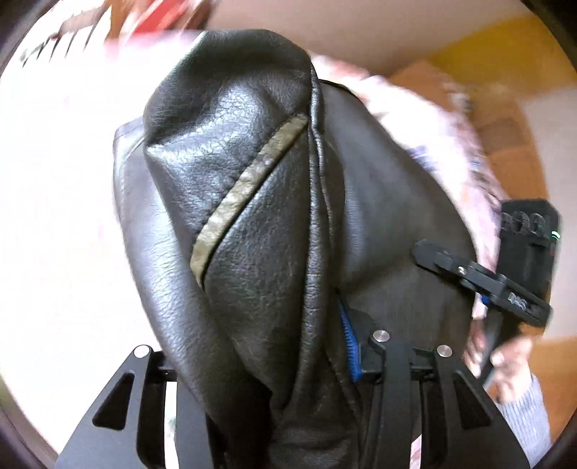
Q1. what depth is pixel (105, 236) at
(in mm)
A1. 138

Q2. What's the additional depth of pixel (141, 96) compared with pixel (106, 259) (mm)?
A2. 32

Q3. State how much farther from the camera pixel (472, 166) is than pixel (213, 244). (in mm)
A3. 761

